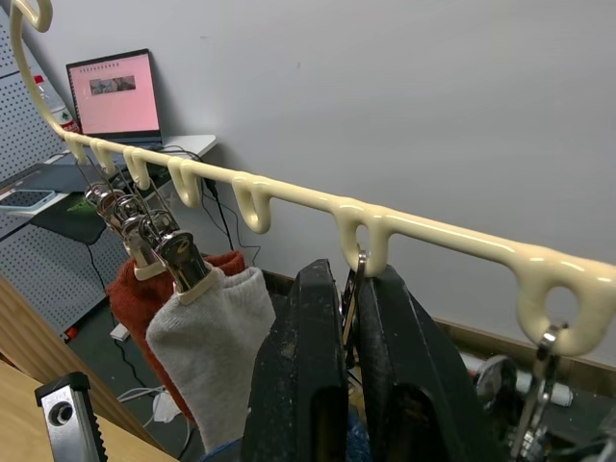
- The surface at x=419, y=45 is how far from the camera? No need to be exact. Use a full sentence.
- The picture puts the surface at x=419, y=45 at a depth of 0.61 m.
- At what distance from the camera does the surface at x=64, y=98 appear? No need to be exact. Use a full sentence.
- In this image, the depth of the surface at x=64, y=98 is roughly 1.20 m.
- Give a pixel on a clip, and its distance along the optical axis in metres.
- x=353, y=290, 0.09 m
